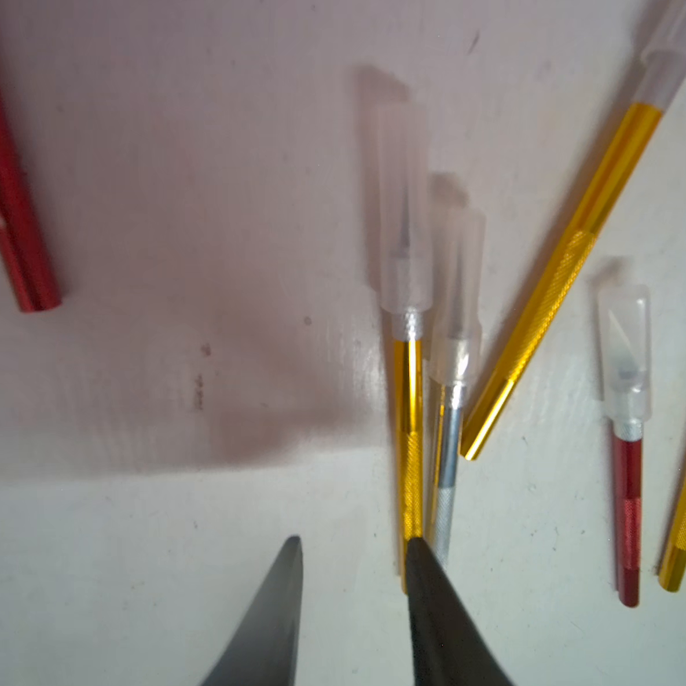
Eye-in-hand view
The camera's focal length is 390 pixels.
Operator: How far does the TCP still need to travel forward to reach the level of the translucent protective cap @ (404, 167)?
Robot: about 3.2cm
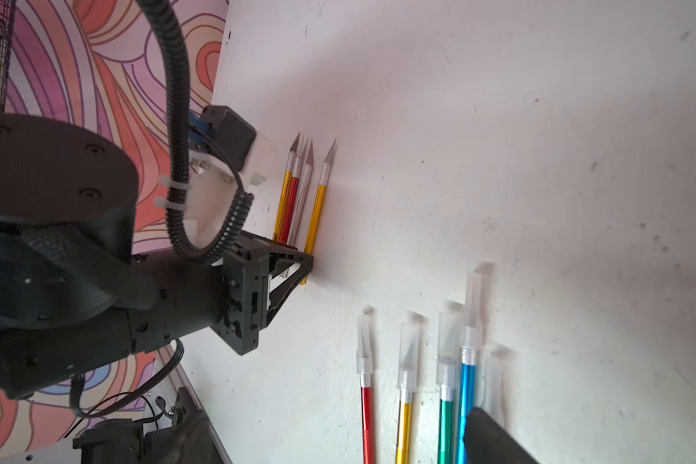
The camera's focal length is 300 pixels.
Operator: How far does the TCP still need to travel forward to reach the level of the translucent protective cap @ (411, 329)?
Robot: about 9.5cm
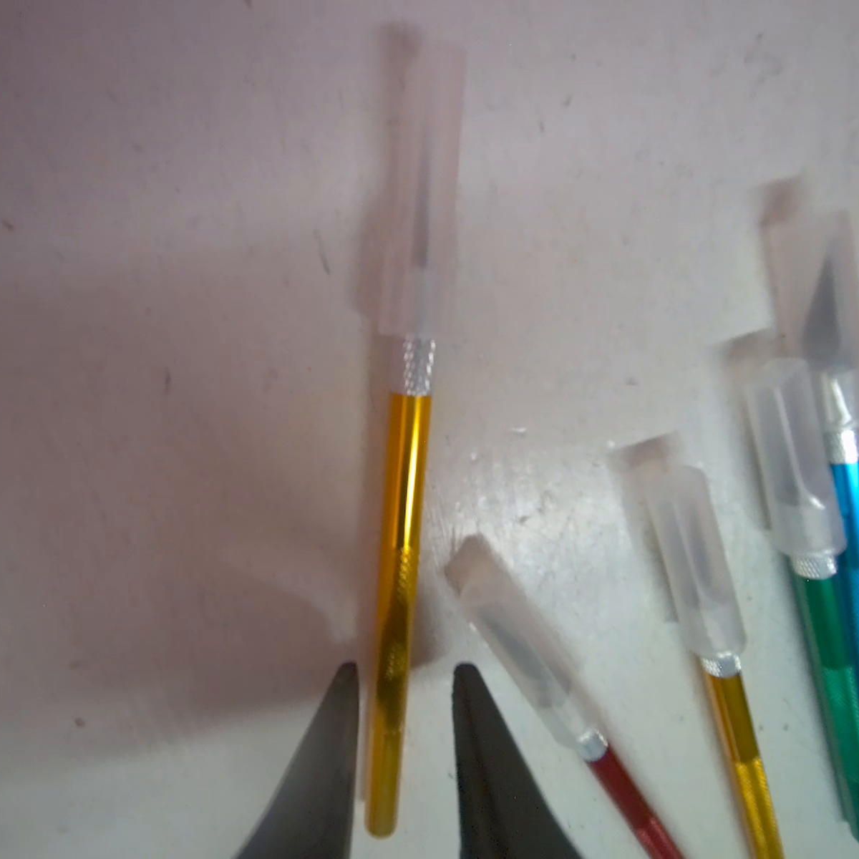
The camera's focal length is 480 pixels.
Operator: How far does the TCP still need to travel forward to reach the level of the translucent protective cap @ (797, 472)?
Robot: about 2.3cm
